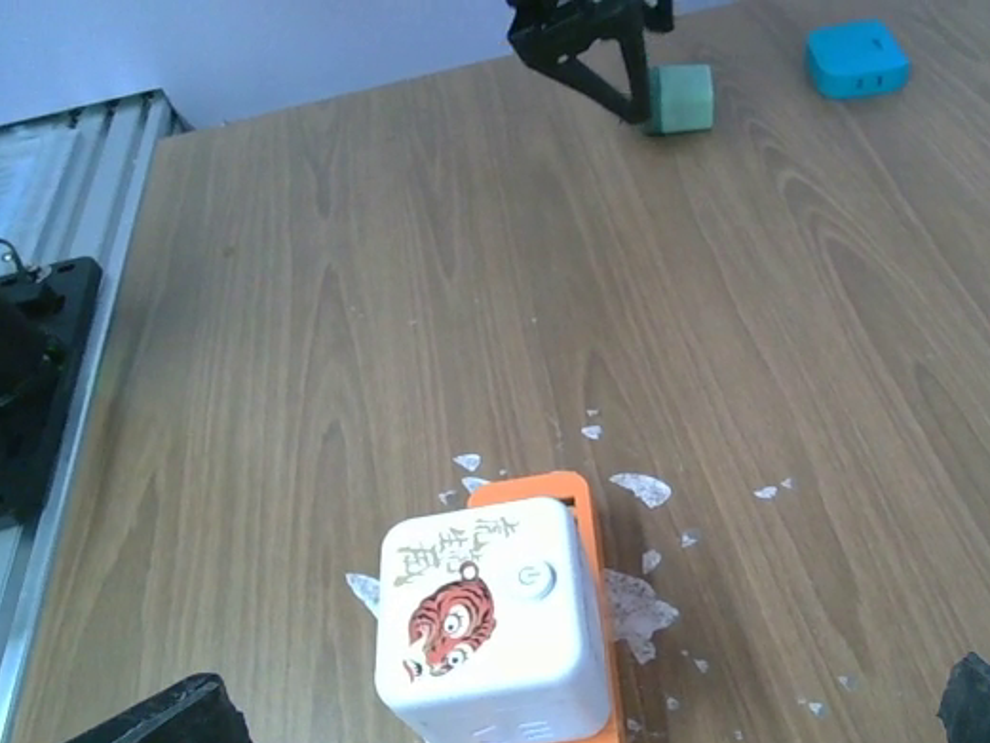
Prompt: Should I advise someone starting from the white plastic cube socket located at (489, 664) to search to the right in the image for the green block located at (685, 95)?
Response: yes

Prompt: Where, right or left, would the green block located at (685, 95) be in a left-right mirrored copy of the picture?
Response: left

